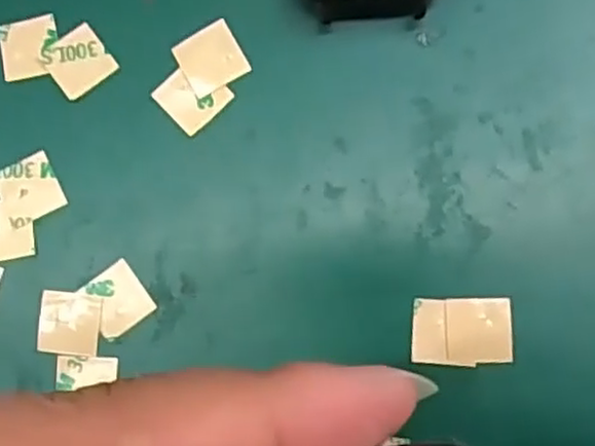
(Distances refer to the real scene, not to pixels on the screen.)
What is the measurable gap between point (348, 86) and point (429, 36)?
2.3 cm

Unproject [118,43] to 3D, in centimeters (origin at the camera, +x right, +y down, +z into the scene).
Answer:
(-4.6, -4.6, 18.8)

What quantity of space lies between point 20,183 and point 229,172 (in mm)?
53

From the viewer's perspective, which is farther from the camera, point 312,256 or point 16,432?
point 312,256

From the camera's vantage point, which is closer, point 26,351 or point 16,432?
point 16,432

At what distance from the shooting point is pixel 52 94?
7.37 inches

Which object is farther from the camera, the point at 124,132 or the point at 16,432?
the point at 124,132

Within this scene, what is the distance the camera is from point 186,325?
7.12 inches

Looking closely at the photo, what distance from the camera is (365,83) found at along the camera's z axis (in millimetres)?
185

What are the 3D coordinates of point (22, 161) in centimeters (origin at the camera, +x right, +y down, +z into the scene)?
(-7.0, -1.5, 18.6)

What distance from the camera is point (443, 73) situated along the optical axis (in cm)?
18.5

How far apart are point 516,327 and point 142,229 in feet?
0.308

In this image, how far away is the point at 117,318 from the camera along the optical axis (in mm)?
181

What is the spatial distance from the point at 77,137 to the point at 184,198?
3.2 centimetres

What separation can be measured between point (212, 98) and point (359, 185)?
0.043 meters

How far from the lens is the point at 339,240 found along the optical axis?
181 millimetres

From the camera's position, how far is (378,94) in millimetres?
184

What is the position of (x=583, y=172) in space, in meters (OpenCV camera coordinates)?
(0.069, -0.012, 0.181)

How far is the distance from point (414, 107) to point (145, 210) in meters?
0.071

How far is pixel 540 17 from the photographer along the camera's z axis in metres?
0.186

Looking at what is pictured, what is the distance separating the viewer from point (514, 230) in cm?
18.0
